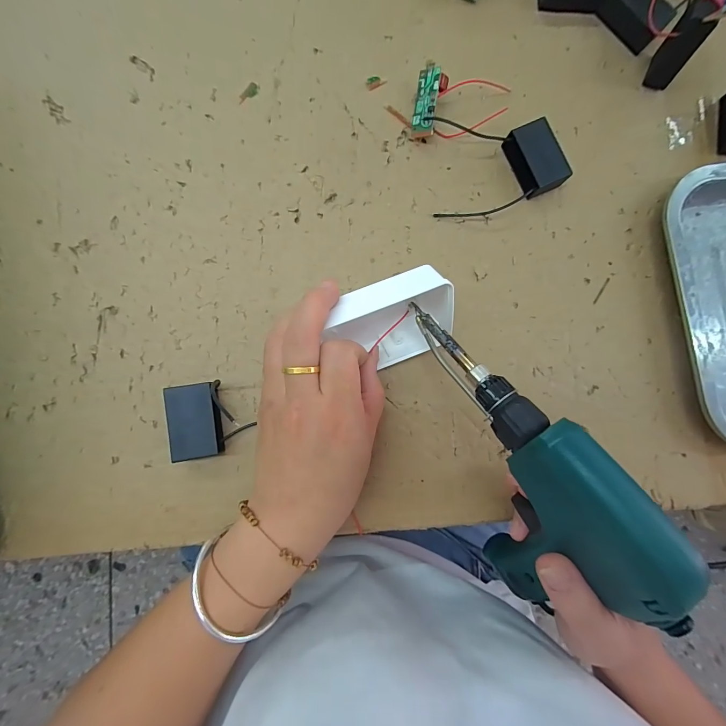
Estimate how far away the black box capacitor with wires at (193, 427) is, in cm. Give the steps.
Opposite edges: (190, 384), (199, 459)
Physical span ~ 5.0 cm
Span in the image = sqrt((199 - 190)**2 + (459 - 384)**2) = 76 px
Focal length ~ 340 px
Depth = focal length * physical span / span in the image = 340 * 5.0 / 76 = 22.4 cm
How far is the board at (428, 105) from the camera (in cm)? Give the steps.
Opposite edges: (431, 64), (420, 137)
Physical span ~ 5.4 cm
Span in the image = sqrt((431 - 420)**2 + (137 - 64)**2) = 74 px
Depth = focal length * physical span / span in the image = 340 * 5.4 / 74 = 24.8 cm
